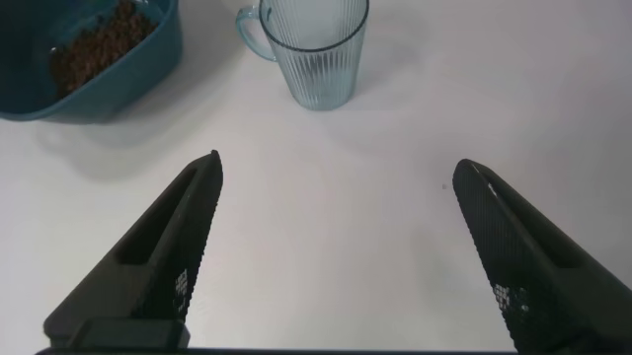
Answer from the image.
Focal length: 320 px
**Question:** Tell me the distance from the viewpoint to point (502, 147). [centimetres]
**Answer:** 31.1 centimetres

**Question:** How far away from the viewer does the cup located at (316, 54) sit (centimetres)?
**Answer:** 23.4 centimetres

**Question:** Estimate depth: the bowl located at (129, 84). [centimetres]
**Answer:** 31.0 centimetres

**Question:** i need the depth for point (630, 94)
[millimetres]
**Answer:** 315 millimetres

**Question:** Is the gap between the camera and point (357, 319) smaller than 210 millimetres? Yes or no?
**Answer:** no

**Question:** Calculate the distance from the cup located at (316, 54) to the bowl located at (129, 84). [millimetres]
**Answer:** 196 millimetres

